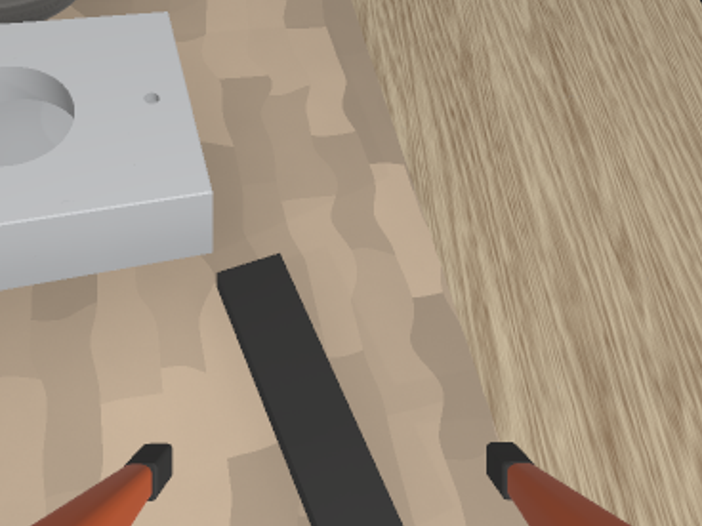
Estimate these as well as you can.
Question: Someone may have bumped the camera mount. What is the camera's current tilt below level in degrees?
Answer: 60

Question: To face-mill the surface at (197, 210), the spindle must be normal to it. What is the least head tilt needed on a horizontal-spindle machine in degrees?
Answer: 0

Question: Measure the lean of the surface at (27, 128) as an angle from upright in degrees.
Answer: 90

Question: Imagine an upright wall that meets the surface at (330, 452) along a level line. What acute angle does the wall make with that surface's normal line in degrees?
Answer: 0

